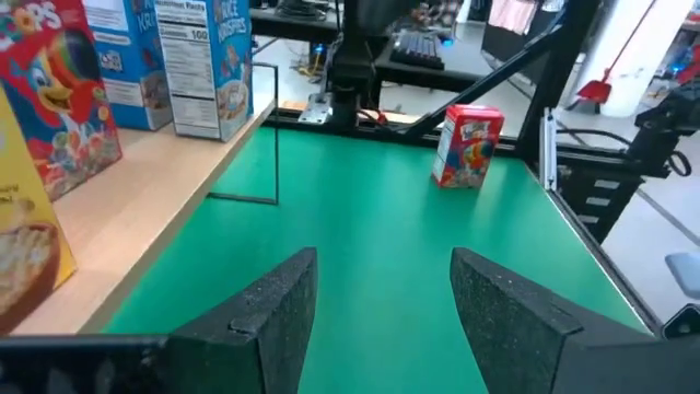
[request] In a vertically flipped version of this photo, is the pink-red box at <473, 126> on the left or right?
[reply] right
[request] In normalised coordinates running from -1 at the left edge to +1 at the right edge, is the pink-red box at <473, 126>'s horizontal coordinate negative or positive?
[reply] positive
